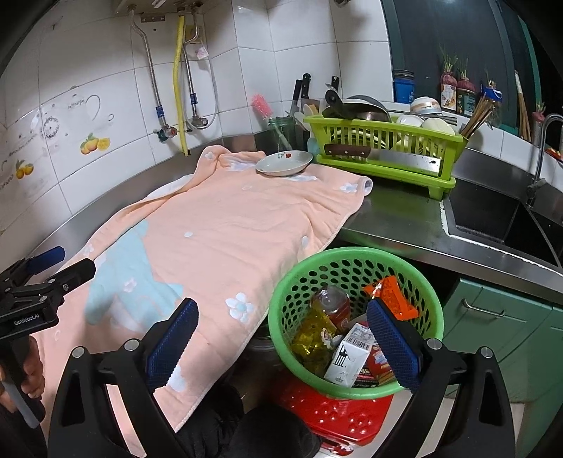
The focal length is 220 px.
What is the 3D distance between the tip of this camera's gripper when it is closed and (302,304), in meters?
0.287

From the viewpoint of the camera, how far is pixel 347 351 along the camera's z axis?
0.239m

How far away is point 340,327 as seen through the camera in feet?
1.237

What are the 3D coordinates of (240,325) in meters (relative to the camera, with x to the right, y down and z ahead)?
(-0.053, 0.115, 0.270)

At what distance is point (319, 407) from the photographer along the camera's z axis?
1.198 ft

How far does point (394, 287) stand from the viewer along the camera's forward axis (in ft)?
1.087

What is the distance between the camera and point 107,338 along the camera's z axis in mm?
229

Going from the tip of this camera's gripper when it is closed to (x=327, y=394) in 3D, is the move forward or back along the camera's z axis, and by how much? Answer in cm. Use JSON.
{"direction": "forward", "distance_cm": 7.0}

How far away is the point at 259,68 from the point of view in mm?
639

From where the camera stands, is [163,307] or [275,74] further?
[275,74]

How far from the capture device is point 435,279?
14.28 inches

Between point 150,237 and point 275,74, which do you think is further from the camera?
point 275,74

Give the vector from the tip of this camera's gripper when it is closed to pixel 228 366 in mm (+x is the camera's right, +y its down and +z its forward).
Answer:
(-70, 129, 114)

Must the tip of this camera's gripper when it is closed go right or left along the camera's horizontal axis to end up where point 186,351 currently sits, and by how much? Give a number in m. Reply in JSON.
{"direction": "left", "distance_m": 0.117}

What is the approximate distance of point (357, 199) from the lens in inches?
17.62

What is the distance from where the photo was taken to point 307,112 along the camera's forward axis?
0.698 m

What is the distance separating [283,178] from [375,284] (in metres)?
0.403

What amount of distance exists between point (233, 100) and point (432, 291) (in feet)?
2.748

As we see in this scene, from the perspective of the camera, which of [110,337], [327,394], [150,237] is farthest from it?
[150,237]

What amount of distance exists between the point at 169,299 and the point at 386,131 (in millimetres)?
561

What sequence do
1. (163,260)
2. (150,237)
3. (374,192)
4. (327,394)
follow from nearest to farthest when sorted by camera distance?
(327,394) → (163,260) → (150,237) → (374,192)

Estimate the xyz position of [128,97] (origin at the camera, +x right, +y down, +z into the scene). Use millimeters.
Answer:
(-465, -434, 428)

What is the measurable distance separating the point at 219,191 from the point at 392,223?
463 millimetres

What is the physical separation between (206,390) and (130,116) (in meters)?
0.721

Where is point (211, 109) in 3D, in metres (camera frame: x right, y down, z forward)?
(-0.269, -0.506, 0.700)

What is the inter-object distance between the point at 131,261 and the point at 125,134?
41.0cm

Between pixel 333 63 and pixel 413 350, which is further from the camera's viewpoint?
pixel 333 63
